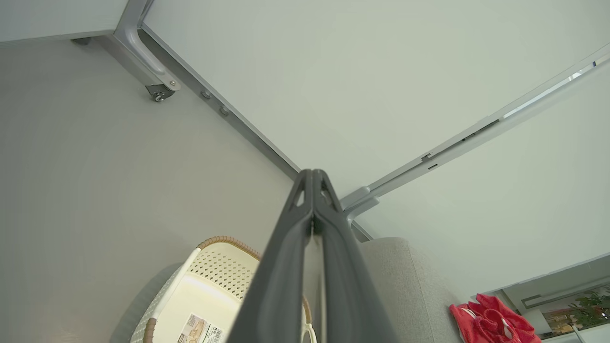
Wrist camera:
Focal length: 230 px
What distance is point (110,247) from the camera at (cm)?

About 42.7 cm from the camera.

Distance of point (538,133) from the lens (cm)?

Approximately 73.3 cm.

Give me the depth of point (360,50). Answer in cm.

The camera is 66.7 cm from point (360,50).

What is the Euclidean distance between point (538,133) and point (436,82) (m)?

About 0.402 m, straight-line.

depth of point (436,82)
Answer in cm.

Close to 69.3 cm.

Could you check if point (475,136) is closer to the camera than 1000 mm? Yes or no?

Yes

